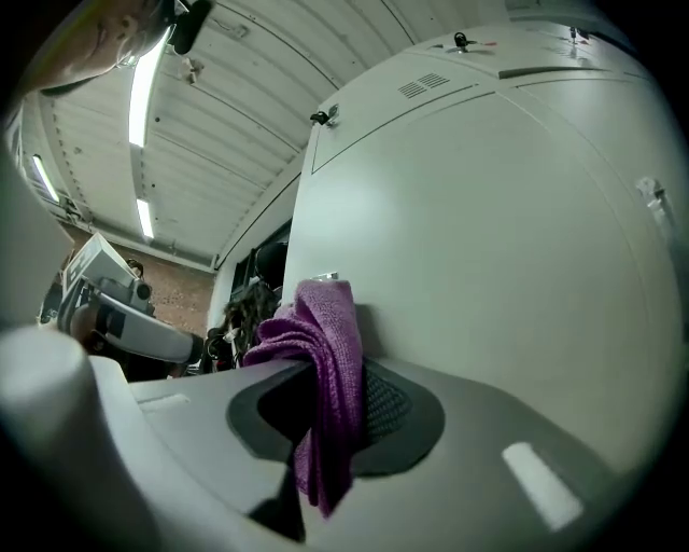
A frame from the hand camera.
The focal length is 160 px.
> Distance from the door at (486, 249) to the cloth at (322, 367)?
It comes to 0.112 m.
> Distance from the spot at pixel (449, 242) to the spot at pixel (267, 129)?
It comes to 2.034 m.
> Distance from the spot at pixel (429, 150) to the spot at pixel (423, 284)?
It comes to 0.119 m.
